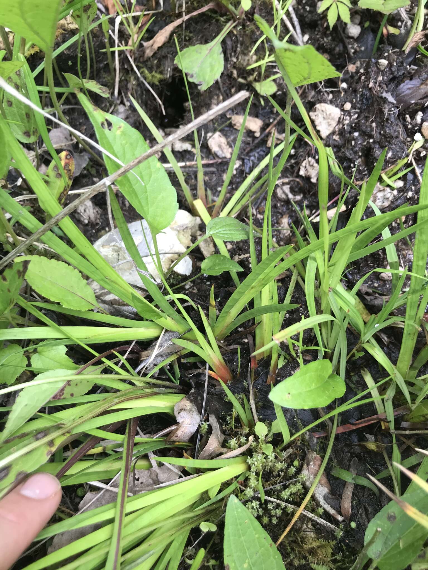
The white stone at (165, 246) sits 16.2 cm from the camera.
Comparing how far the leaf with brown spots at (87, 85) and the dry brown leaf at (321, 486) are from the camera, the farther is the leaf with brown spots.
Between point (149, 11) and point (114, 334), the more distant from the lens is point (149, 11).
